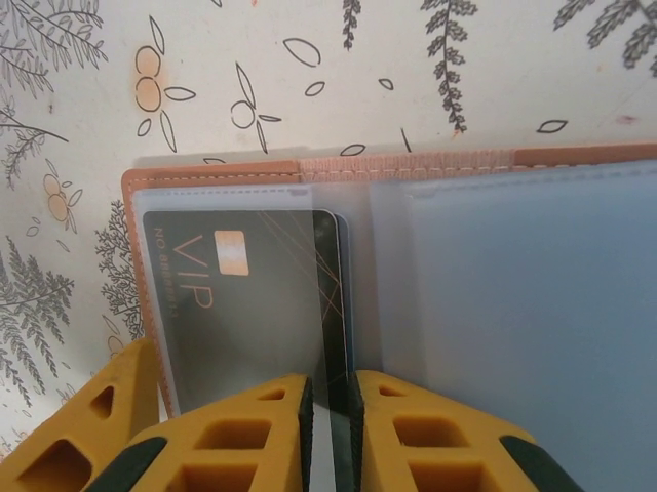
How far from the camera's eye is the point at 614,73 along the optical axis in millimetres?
64

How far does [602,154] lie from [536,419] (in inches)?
1.94

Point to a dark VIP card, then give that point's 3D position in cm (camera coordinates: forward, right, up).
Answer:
(237, 297), at (9.7, -2.2, -1.3)

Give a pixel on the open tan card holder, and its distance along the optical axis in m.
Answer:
[227, 169], 0.100 m

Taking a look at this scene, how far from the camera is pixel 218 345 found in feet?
0.339

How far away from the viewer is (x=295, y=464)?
0.064 m

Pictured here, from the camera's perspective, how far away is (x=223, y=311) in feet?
0.328

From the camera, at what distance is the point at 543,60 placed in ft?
0.221

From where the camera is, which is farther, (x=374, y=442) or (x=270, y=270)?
(x=270, y=270)

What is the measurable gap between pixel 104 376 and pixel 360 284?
0.200 feet

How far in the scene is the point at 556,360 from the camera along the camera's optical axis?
7.1 centimetres

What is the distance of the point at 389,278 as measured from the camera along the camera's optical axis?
83 mm

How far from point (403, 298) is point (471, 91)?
4.1cm

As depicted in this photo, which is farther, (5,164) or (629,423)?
(5,164)

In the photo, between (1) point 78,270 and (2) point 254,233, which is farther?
(1) point 78,270

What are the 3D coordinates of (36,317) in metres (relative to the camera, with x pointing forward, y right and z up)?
(0.166, -0.121, -0.030)

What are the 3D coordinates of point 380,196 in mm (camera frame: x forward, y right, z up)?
(81, 10, 10)

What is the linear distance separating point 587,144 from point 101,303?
15.0 centimetres

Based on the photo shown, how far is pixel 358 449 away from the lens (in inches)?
3.24
